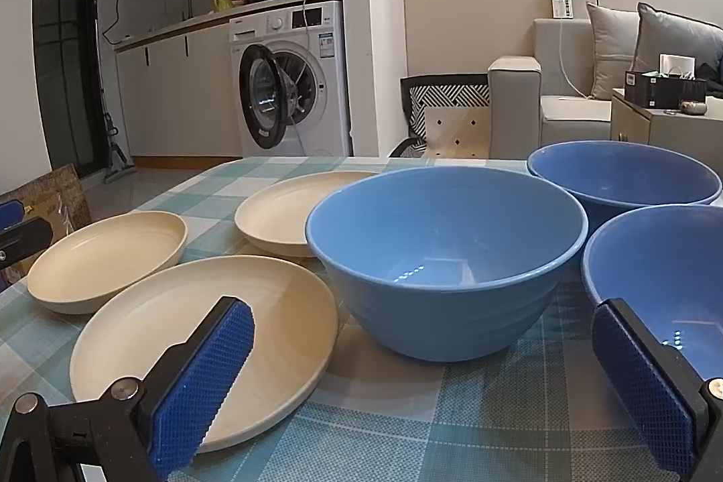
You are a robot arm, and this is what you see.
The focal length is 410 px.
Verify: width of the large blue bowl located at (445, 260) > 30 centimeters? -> No.
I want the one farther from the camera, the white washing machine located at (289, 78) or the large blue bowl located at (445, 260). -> The white washing machine.
